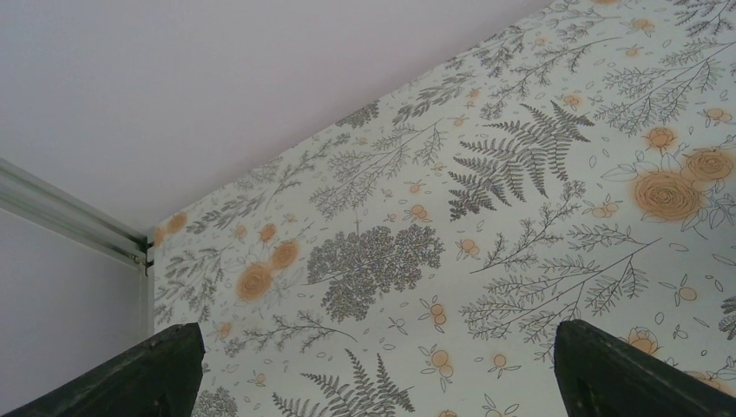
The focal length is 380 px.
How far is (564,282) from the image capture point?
27.7 centimetres

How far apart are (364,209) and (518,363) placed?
0.622 feet

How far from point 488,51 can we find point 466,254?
25.2 cm

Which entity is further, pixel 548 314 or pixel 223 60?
pixel 223 60

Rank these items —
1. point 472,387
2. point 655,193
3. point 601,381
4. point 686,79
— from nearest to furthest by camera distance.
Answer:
point 601,381
point 472,387
point 655,193
point 686,79

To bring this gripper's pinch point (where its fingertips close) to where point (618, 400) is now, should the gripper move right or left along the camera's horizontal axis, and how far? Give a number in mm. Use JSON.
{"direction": "right", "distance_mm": 46}

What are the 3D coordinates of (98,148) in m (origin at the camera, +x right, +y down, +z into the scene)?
(-0.289, -0.062, 0.396)

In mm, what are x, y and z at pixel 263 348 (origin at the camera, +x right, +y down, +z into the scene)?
(-95, 126, 334)

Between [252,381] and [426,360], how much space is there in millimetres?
153

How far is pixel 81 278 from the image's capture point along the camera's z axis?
0.402 meters

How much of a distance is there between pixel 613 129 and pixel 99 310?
0.542 metres

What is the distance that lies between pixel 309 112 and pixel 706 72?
0.386 metres

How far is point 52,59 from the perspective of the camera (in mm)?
328

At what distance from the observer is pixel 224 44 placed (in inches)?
14.47

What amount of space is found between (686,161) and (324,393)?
1.110 feet

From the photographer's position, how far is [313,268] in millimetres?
359

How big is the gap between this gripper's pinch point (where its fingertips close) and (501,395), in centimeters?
20.4

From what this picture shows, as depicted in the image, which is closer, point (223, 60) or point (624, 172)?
point (624, 172)

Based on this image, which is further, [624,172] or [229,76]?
[229,76]

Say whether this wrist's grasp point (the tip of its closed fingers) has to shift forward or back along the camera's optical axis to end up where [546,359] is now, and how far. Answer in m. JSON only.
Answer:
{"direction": "forward", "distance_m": 0.161}

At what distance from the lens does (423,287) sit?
1.023 ft

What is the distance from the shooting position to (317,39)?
0.393m

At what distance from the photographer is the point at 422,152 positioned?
0.386 meters

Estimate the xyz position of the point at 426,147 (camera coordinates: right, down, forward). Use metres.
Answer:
(0.059, -0.062, 0.388)

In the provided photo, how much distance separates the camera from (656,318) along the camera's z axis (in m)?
0.246

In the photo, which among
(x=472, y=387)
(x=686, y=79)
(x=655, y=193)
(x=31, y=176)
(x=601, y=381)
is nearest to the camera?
(x=601, y=381)

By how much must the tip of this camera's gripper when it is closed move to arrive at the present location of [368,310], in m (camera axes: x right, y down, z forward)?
(-0.003, 0.053, 0.223)
